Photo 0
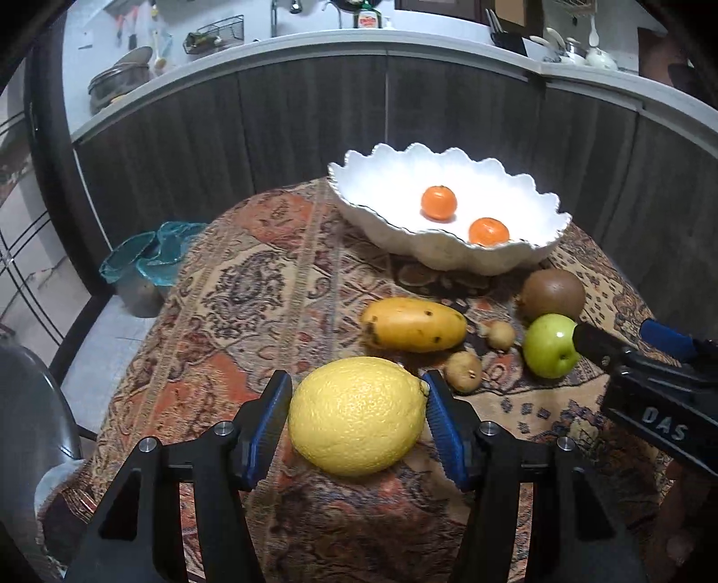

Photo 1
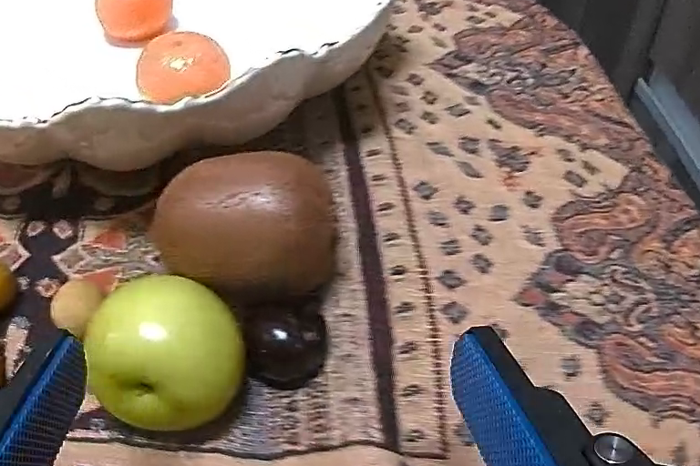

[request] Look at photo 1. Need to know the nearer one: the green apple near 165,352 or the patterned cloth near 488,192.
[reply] the green apple
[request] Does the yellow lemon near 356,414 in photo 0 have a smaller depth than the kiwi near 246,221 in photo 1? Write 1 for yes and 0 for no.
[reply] 1
